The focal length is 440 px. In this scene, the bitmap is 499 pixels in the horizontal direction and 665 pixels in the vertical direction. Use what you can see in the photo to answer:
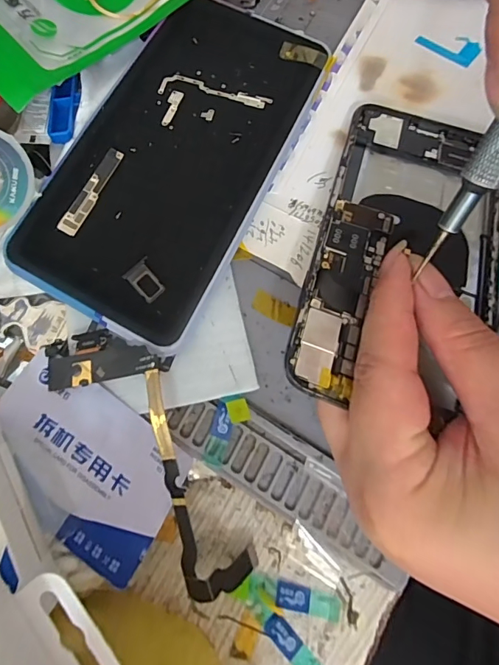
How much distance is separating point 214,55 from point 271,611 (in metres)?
0.264

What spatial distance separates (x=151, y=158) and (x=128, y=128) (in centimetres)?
2.1

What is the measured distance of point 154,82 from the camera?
209 mm

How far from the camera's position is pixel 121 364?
0.191m

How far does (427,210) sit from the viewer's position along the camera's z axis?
21.8 cm

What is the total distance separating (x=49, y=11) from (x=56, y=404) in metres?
0.204

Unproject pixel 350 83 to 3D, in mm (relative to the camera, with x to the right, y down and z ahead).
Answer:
(58, -144, 233)

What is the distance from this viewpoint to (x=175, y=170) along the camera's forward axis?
0.688 ft

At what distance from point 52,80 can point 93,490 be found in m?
0.188

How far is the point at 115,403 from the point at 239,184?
120 millimetres

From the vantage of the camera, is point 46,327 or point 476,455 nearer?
point 476,455

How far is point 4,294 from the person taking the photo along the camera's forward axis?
0.202 m

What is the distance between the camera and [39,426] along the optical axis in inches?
7.53

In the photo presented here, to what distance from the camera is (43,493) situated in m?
0.186

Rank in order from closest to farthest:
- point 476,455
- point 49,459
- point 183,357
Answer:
point 476,455, point 49,459, point 183,357

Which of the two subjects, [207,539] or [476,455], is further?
[207,539]

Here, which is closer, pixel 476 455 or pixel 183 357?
pixel 476 455

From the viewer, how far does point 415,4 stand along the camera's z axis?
0.245 metres

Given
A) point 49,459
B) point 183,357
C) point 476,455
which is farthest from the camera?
point 183,357

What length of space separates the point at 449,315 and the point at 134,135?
0.165 m

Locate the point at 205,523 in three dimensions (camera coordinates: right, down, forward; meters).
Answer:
(-0.023, 0.077, 0.216)

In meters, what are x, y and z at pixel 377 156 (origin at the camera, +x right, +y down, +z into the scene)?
(0.065, -0.093, 0.222)

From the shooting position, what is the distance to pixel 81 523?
188mm
